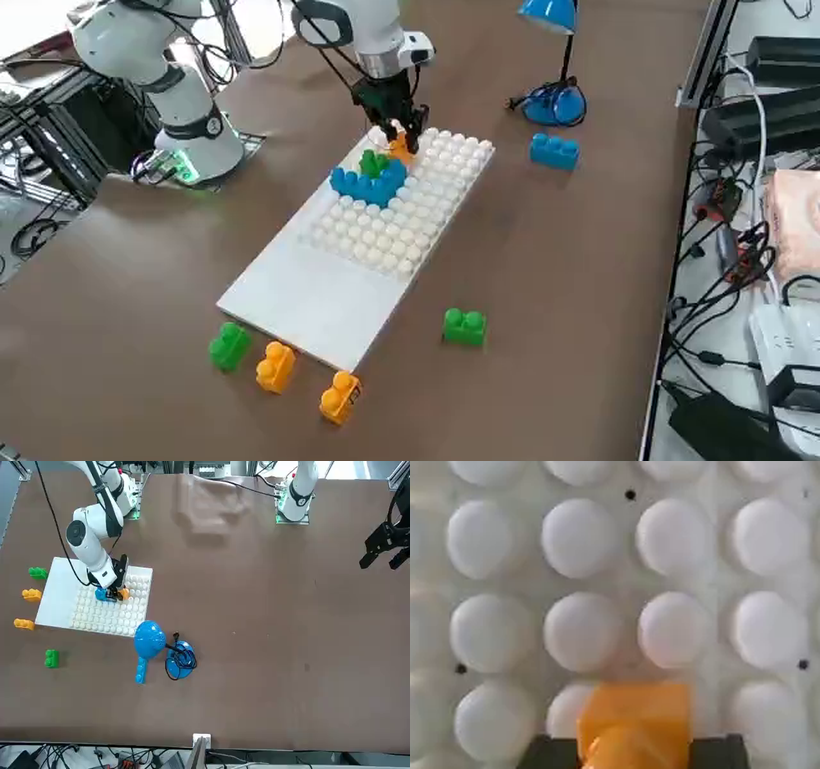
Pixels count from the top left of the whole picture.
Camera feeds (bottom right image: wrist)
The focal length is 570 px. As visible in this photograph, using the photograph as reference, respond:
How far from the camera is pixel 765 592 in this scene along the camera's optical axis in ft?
0.609

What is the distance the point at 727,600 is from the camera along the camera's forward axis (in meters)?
0.192

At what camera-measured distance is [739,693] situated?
0.192 m

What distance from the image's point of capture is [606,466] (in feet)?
0.609

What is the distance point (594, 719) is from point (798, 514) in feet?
0.327

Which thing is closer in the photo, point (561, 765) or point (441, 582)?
point (561, 765)

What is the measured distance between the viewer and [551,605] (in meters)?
0.197

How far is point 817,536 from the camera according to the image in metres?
0.186

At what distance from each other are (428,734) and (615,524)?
0.096 metres

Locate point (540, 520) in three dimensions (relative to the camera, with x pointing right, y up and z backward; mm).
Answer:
(-25, 32, -193)

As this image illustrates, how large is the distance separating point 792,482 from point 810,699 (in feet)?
0.250

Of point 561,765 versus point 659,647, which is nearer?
point 561,765

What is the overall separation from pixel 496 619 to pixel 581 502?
48mm

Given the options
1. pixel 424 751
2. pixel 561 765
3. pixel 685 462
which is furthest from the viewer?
pixel 424 751

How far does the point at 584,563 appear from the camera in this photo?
18.9 cm

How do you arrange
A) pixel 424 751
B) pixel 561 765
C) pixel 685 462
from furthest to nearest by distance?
1. pixel 424 751
2. pixel 685 462
3. pixel 561 765

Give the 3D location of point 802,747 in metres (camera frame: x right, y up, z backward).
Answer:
(0.067, -0.047, -0.197)

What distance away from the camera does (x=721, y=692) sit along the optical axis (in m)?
0.196

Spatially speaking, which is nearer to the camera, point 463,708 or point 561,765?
point 561,765

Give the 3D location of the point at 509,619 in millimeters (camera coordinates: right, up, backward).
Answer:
(-35, -1, -195)

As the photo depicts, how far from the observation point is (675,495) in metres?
0.188

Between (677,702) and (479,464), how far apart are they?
10.2cm

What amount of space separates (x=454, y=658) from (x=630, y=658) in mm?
61
